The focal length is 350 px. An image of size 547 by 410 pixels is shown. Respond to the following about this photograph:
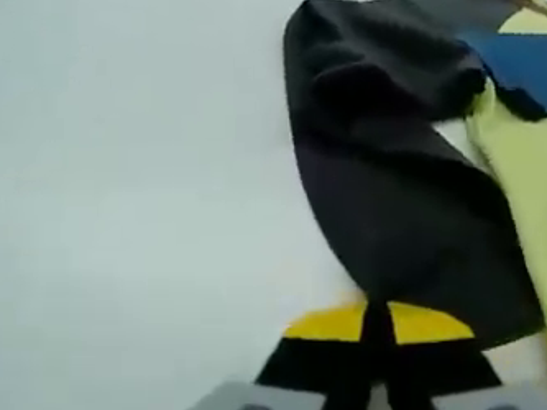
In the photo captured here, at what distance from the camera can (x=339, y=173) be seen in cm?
16.0

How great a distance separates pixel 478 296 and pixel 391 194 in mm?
60

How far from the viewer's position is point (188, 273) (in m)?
0.14

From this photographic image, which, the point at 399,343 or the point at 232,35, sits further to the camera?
the point at 232,35

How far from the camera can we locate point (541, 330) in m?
0.11

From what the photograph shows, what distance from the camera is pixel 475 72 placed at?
16.1 centimetres

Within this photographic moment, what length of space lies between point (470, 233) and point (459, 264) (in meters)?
0.02

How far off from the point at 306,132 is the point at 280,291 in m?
0.08

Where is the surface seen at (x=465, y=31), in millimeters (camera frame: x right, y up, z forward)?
(140, 132, 209)

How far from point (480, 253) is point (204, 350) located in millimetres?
121

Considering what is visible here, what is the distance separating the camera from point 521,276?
0.398ft

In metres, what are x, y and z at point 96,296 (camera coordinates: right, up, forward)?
(-0.085, -0.043, 0.143)

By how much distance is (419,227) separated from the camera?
13.9 cm

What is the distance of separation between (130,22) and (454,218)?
0.963 ft

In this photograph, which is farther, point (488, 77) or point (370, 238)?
point (488, 77)

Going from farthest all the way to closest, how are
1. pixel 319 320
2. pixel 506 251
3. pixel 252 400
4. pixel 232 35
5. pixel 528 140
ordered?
pixel 232 35, pixel 528 140, pixel 506 251, pixel 319 320, pixel 252 400

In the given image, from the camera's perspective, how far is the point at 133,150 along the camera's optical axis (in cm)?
18.3

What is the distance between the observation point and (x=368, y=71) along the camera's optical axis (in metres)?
0.17

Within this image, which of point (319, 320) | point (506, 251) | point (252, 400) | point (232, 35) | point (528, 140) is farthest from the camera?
point (232, 35)

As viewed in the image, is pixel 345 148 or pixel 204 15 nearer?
pixel 345 148

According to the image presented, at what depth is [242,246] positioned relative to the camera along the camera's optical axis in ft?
0.49

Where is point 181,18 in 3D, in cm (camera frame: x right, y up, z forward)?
(-8.5, 14.5, 25.0)

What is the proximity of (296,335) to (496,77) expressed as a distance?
192 mm
